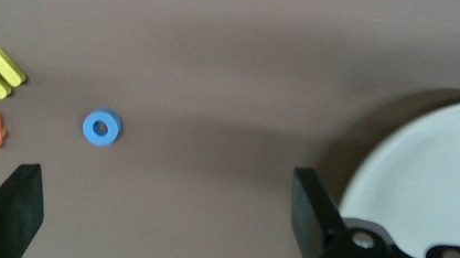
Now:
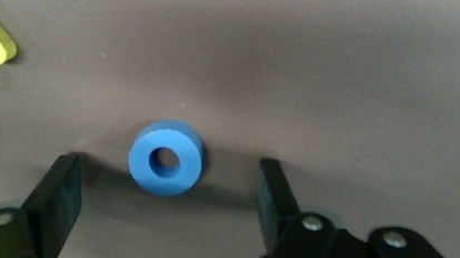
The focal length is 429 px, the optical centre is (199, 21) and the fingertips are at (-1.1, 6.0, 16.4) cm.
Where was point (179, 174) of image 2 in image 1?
[107, 134]
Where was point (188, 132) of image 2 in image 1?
[110, 112]
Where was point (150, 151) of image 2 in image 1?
[93, 123]
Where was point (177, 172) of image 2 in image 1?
[106, 133]
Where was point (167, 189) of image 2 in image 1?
[102, 142]
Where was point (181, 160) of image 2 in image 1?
[108, 126]
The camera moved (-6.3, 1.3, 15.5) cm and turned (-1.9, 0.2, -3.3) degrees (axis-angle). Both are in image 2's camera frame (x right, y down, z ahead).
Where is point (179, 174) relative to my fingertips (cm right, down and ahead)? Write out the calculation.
Match in image 1: (107, 134)
Lens distortion: small
Without the rotation = (107, 134) rotated by (1.9, -0.2, 3.3) degrees = (100, 114)
Parallax in x = 100 - 179 = -79 px
Pixels from centre = 100 - 199 = -99 px
Depth = (focal length * move right - pixels from centre * move ahead) / parallax = (429 * (-6.3) - (-99) * 15.5) / (-79) = (-2702.7 - (-1534.5)) / (-79) = -1168.2 / (-79) = 14.8 cm
Right of the camera = (x - centre x) * depth / focal length = (179 - 199) * 14.8 / 429 = -0.7 cm
Down from the camera = (y - centre y) * depth / focal length = (174 - 21) * 14.8 / 429 = 5.3 cm
Offset = (right, down, depth) - fingertips = (-0.7, 5.3, 14.8) - (-1.1, 6.0, 16.4) = (0.4, -0.7, -1.6) cm
Would the fingertips close on that exact spot? yes
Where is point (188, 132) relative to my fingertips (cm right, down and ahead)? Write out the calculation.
Match in image 1: (110, 112)
Lens distortion: small
Without the rotation = (110, 112) rotated by (1.9, -0.2, 3.3) degrees = (104, 92)
Parallax in x = 104 - 188 = -84 px
Pixels from centre = 104 - 199 = -95 px
Depth = (focal length * move right - pixels from centre * move ahead) / parallax = (429 * (-6.3) - (-95) * 15.5) / (-84) = (-2702.7 - (-1472.5)) / (-84) = -1230.2 / (-84) = 14.6 cm
Right of the camera = (x - centre x) * depth / focal length = (188 - 199) * 14.6 / 429 = -0.4 cm
Down from the camera = (y - centre y) * depth / focal length = (132 - 21) * 14.6 / 429 = 3.8 cm
Offset = (right, down, depth) - fingertips = (-0.4, 3.8, 14.6) - (-1.1, 6.0, 16.4) = (0.7, -2.2, -1.8) cm
Would the fingertips close on that exact spot? no
